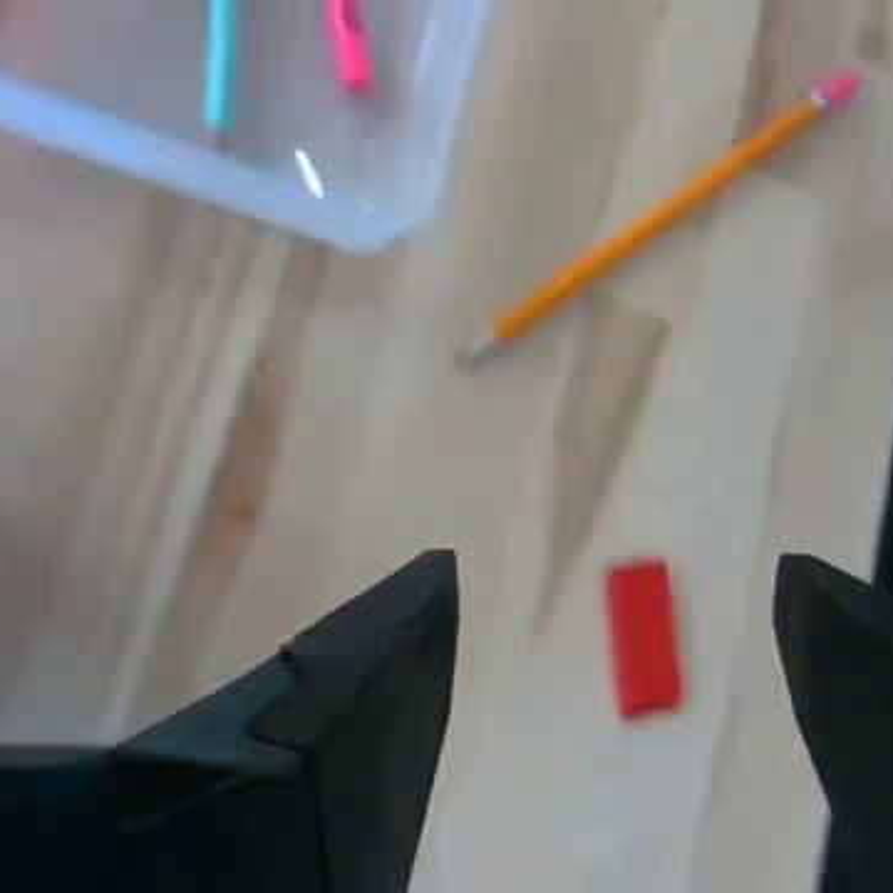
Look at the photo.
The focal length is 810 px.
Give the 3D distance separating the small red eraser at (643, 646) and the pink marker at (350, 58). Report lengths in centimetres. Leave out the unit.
20.7

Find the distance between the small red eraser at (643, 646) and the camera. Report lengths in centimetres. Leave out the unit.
26.8

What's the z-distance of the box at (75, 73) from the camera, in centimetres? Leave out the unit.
22.6

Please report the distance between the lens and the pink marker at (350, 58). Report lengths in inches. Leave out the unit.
9.6

